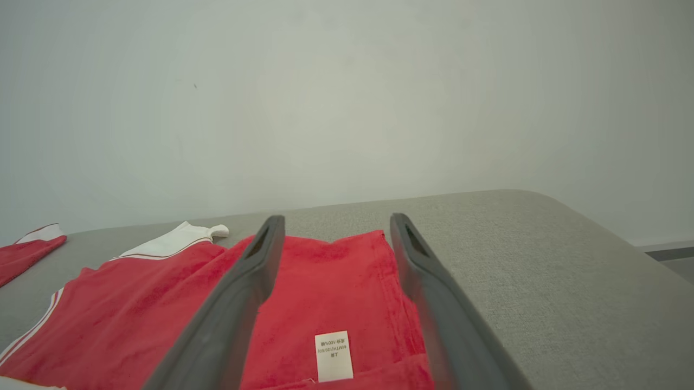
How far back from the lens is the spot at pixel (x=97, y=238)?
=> 487 mm.
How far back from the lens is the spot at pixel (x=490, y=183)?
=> 615 mm.
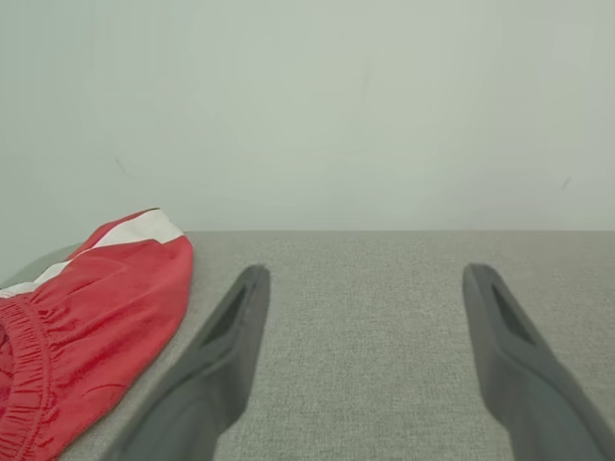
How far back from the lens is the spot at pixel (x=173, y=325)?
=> 329 mm.
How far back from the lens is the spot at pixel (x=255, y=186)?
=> 646 mm.
